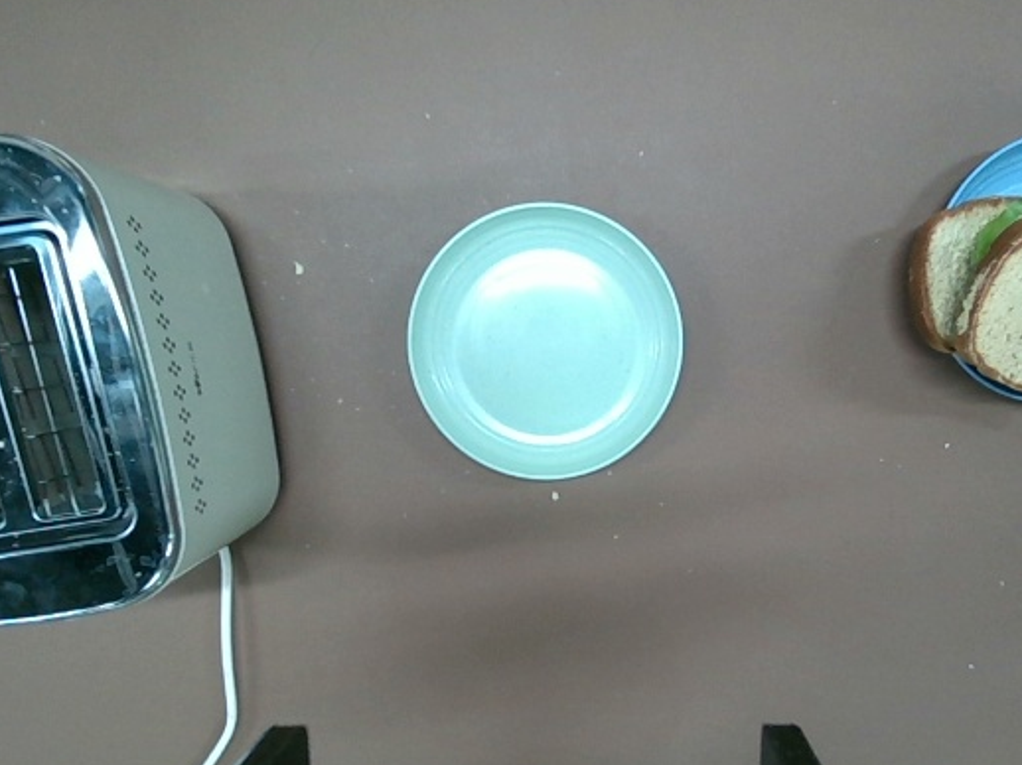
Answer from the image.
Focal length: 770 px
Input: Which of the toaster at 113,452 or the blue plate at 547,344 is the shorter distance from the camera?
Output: toaster
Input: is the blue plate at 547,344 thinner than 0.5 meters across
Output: Yes.
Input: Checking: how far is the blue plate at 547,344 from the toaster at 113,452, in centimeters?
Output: 29.0
